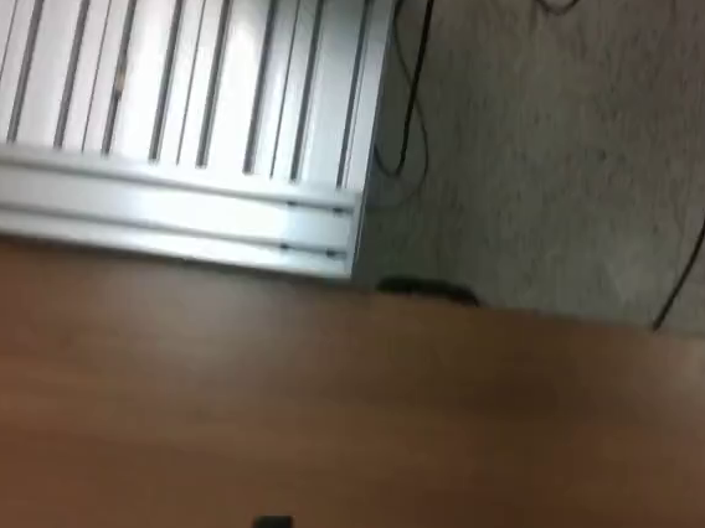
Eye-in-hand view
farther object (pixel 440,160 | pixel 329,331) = pixel 440,160
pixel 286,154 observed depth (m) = 0.489
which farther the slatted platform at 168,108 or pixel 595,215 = pixel 595,215
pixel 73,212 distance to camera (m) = 0.474
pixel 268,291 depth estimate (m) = 0.507
